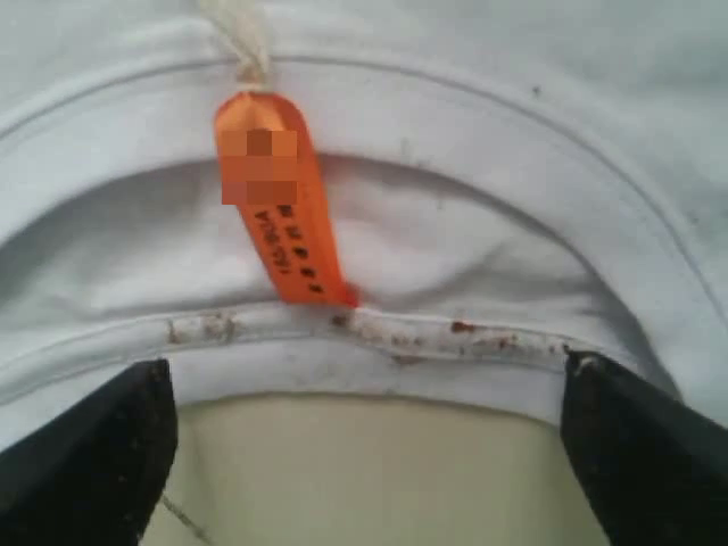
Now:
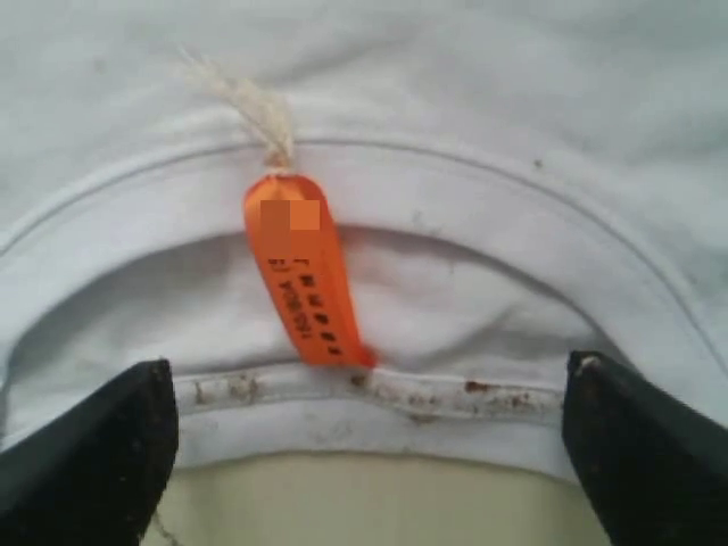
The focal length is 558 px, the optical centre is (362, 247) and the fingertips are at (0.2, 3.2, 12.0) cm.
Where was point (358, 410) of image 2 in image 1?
[340, 351]
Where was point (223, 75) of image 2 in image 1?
out of view
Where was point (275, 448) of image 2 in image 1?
[255, 390]
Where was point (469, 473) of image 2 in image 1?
[453, 416]
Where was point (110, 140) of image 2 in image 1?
[66, 52]
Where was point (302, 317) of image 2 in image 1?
[280, 252]
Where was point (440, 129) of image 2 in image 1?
[432, 49]
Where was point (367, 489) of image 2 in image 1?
[349, 431]
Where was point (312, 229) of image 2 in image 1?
[289, 156]
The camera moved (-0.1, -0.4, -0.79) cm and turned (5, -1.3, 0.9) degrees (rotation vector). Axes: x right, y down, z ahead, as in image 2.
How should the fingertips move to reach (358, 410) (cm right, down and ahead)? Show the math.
In image 1: (340, 351)
Lens distortion: small
Corrected for the turn = (340, 351) rotated by (-5, 1.3, -0.9) degrees = (354, 403)
Parallax in y = 403 - 410 = -7 px, too small to triangulate
Depth ≈ 13.6 cm
Right of the camera = (x - centre x) × depth / focal length = (358 - 362) × 13.6 / 558 = -0.1 cm
Down from the camera = (y - centre y) × depth / focal length = (410 - 247) × 13.6 / 558 = 4.0 cm
From the fingertips = (right, down, depth) - fingertips = (-0.1, 4.0, 13.6) - (0.2, 3.2, 12.0) = (-0.3, 0.8, 1.6) cm
Between the fingers? maybe
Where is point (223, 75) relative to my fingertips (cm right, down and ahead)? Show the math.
In image 1: out of view, so can't triangulate
Depth ≈ 11.5 cm
Right of the camera = (x - centre x) × depth / focal length = (223 - 362) × 11.5 / 558 = -2.9 cm
Down from the camera = (y - centre y) × depth / focal length = (75 - 247) × 11.5 / 558 = -3.5 cm
From the fingertips = (right, down, depth) - fingertips = (-2.9, -3.5, 11.5) - (0.2, 3.2, 12.0) = (-3.1, -6.7, -0.5) cm
Between the fingers? no
